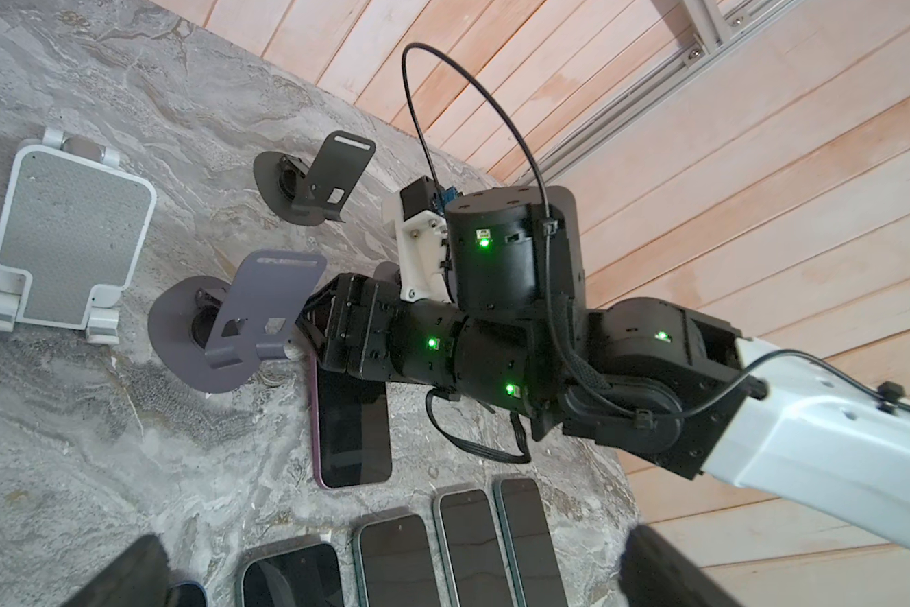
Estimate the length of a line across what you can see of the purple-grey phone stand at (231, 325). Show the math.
Actual span ≈ 11.3 cm
Edges: (158, 355), (311, 293)
Span in pixels = sqrt((311 - 158)^2 + (355 - 293)^2) = 165 px
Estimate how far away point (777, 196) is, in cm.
65.9
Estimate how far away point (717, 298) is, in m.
0.700
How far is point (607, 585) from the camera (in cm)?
54.1
